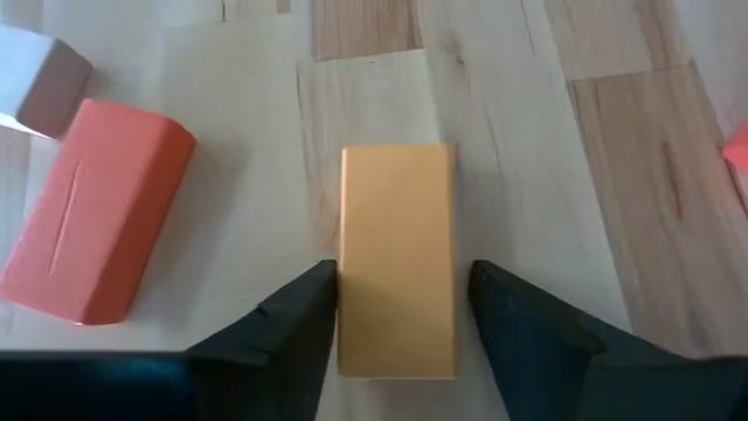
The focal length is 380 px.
[INFO] vertical error from the tool axis to the orange block near [84, 246], wrist view: 1.3 centimeters up
[INFO] move to the orange bar near [395, 340] in tool frame: 0.5 centimeters to the left; 0.4 centimeters down; 2.2 centimeters back
[INFO] the orange block near [84, 246] sideways correction: 8.9 centimeters to the left
